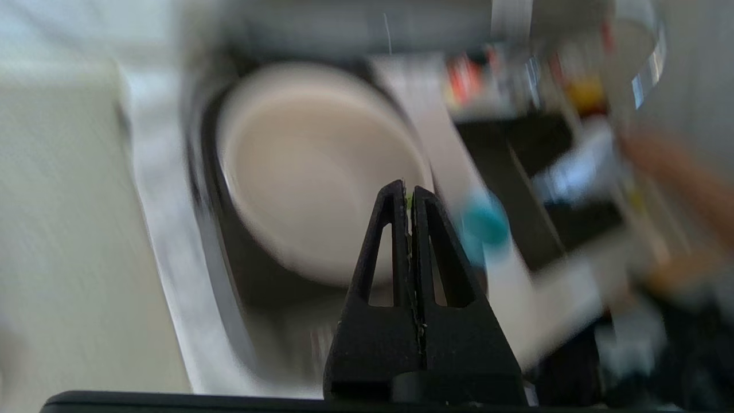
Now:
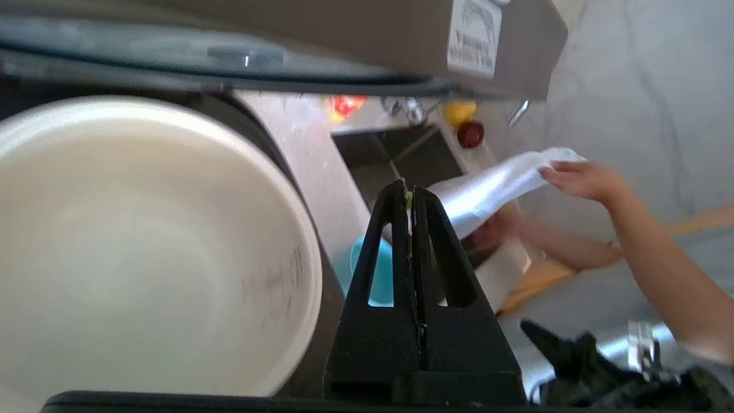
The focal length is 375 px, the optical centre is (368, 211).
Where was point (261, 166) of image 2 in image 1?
[387, 127]
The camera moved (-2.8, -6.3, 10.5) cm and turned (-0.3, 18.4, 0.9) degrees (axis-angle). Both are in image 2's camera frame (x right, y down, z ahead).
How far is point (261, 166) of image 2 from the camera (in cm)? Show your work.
Same point in image 1: (387, 127)
Lens distortion: small
Corrected for the turn = (387, 127) rotated by (0.3, -18.4, -0.9) degrees = (263, 122)
Parallax in y = 122 − 166 = -44 px
Pixels from centre = 122 − 211 = -89 px
Depth = (focal length × move down − pixels from centre × move ahead) / parallax = (375 × (-6.3) − (-89) × 10.5) / (-44) = (-2362.5 − (-934.5)) / (-44) = -1428 / (-44) = 32.5 cm
